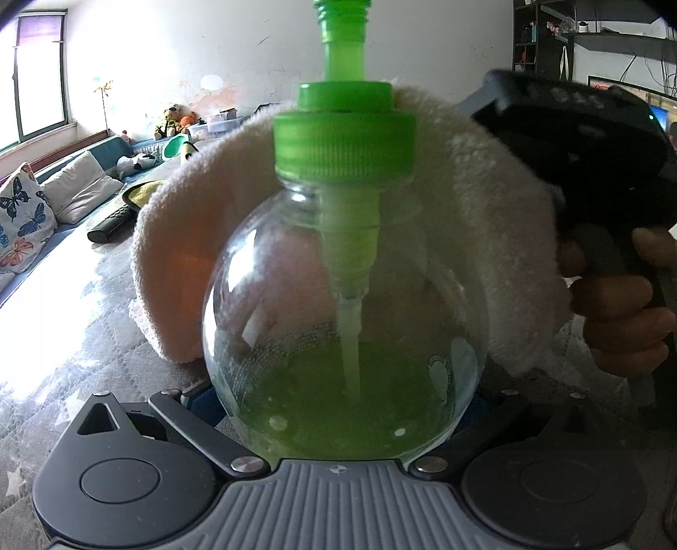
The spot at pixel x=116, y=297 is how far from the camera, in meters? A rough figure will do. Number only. 0.21
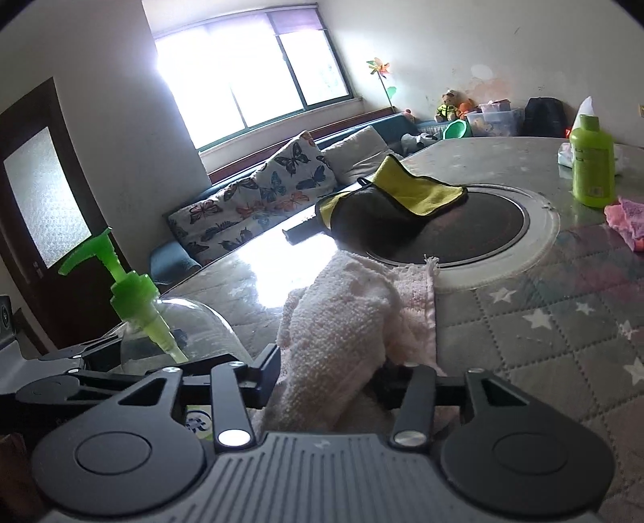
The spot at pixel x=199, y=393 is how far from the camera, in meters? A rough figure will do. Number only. 0.08
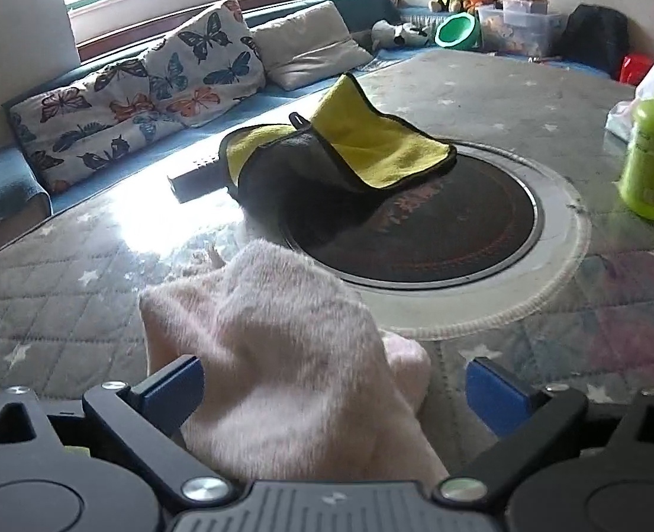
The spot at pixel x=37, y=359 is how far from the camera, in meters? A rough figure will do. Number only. 0.29
